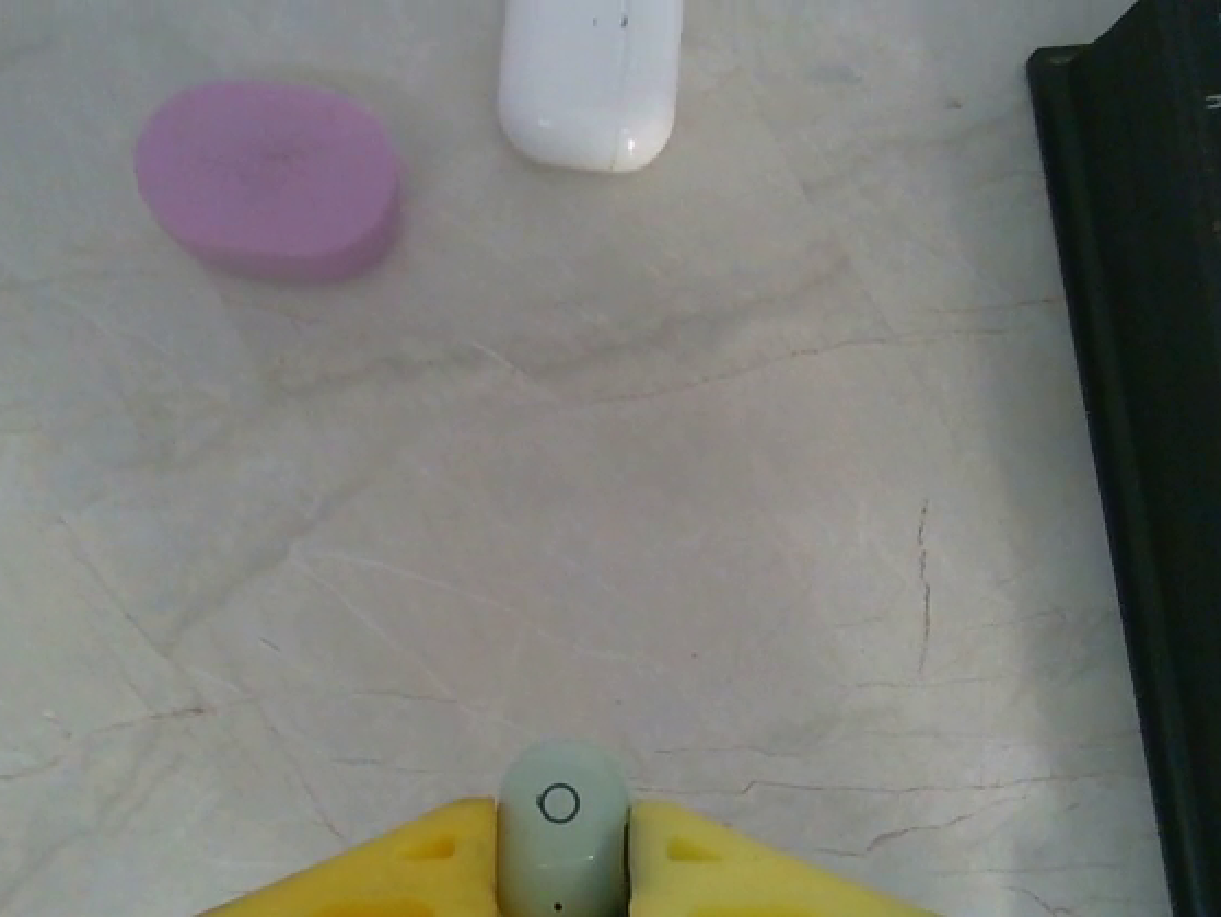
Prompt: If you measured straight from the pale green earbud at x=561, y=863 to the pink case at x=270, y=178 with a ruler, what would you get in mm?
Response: About 171 mm

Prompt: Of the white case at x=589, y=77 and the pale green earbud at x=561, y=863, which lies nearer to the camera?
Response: The pale green earbud

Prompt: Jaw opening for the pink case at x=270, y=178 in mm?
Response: About 60 mm

